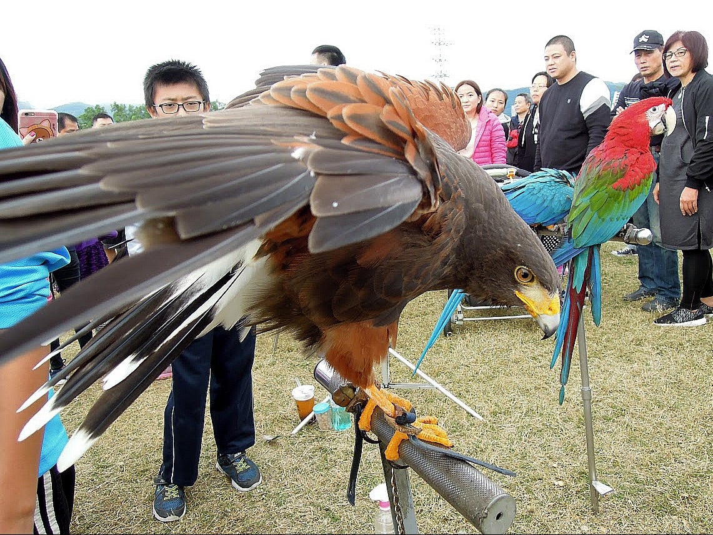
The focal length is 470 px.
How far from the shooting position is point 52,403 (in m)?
1.02

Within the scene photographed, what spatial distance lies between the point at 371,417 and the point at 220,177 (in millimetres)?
1124

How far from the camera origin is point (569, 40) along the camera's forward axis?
14.0ft

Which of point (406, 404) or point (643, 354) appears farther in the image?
point (643, 354)

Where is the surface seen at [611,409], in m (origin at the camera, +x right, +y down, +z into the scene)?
(1.79, 0.99, 3.27)

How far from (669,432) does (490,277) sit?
2.30m

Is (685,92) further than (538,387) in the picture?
Yes

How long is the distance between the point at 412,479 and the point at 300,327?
64.4 inches

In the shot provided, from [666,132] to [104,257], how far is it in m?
5.16

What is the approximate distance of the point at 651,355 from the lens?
3.96m

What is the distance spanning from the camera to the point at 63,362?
3.58 metres

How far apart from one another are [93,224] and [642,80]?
22.3 ft

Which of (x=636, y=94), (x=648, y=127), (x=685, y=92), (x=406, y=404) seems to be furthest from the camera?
(x=636, y=94)

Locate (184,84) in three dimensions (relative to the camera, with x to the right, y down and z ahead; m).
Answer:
(-0.87, -0.93, 2.37)

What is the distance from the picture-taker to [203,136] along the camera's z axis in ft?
2.94

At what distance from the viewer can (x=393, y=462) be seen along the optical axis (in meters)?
1.43

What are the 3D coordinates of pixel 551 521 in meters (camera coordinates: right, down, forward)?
(1.00, 1.30, 2.39)

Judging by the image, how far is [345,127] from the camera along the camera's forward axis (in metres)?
1.01

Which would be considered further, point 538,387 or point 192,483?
point 538,387

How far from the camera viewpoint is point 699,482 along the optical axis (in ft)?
8.30

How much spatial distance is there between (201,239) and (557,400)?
329 cm

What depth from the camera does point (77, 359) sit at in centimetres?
110

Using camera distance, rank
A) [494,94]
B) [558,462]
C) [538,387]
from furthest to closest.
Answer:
[494,94] → [538,387] → [558,462]
